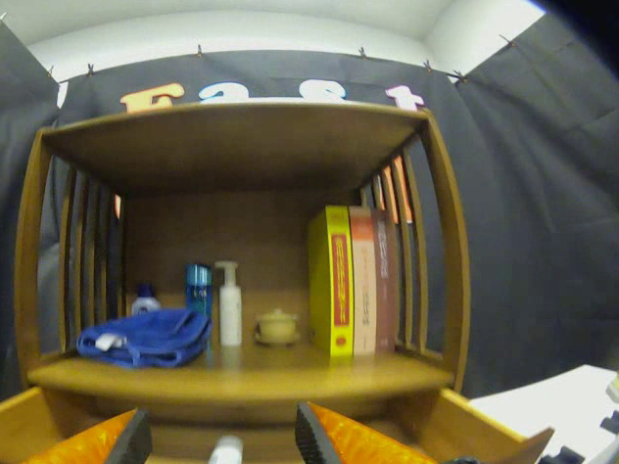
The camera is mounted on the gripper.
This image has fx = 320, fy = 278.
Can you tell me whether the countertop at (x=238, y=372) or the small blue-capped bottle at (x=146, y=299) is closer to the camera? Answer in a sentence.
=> Between the countertop at (x=238, y=372) and the small blue-capped bottle at (x=146, y=299), the lens is nearest to the countertop.
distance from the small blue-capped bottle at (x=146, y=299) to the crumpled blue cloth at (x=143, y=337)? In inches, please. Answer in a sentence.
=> The vector from the small blue-capped bottle at (x=146, y=299) to the crumpled blue cloth at (x=143, y=337) has a length of 8.5 in.
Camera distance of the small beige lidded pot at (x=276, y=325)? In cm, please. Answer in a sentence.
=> The camera sees the small beige lidded pot at (x=276, y=325) at a depth of 58.7 cm.
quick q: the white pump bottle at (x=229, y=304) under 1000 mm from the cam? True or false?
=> True
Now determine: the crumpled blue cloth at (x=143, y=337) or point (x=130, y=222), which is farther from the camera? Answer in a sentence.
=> Between the crumpled blue cloth at (x=143, y=337) and point (x=130, y=222), the one lying at greater depth is point (x=130, y=222).
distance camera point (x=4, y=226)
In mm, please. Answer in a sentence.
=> In this image, the depth of point (x=4, y=226) is roughly 709 mm.
